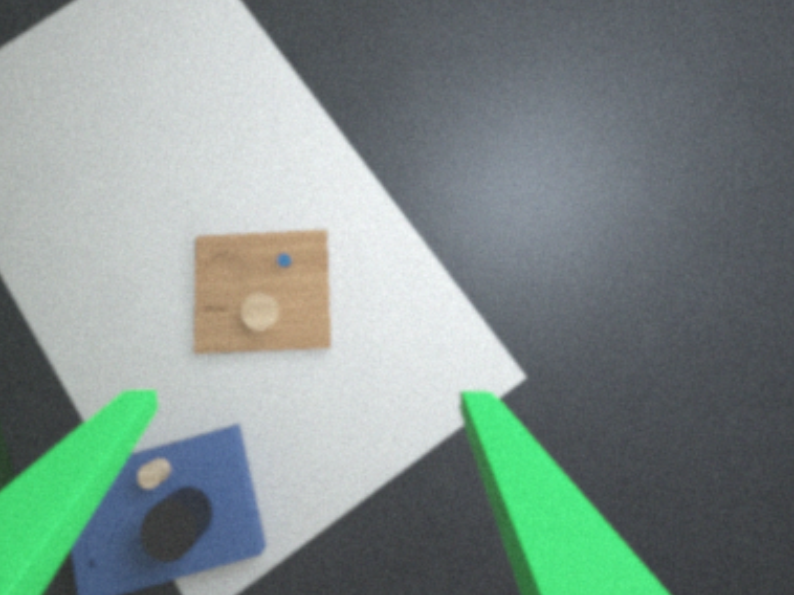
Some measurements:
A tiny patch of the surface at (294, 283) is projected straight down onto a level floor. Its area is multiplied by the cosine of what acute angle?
around 0°
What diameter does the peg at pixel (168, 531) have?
around 4.5 cm
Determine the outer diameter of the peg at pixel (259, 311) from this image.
around 3.4 cm
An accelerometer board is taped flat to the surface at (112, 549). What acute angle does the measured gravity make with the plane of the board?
around 90°
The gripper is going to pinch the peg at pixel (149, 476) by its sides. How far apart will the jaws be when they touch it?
around 1.9 cm
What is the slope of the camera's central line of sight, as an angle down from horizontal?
around 85°
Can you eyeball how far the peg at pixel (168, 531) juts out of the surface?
around 3.8 cm
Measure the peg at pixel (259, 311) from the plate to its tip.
around 1.0 cm
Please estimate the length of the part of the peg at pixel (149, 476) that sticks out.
around 1.9 cm
